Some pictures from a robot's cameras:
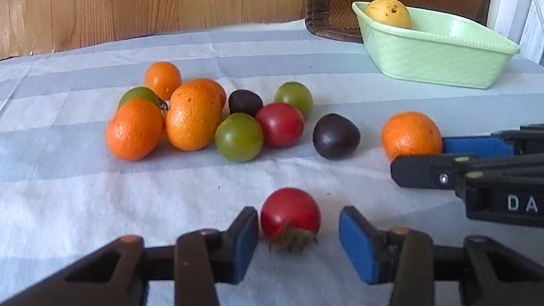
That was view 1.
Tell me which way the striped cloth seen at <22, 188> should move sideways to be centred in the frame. right
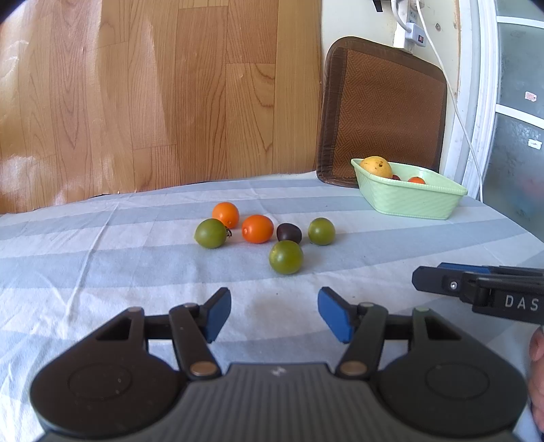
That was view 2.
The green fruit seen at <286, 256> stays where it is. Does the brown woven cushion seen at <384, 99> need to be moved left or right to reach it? left
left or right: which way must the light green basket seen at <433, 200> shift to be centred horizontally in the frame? left
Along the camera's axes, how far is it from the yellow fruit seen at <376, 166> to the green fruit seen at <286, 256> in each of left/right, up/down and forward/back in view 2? left 16.1cm; down 13.3cm; back 19.2cm
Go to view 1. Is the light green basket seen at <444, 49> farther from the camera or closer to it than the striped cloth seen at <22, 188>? farther
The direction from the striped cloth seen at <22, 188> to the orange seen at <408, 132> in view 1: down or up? up
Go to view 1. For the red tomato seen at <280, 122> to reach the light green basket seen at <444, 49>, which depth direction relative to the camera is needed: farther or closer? farther
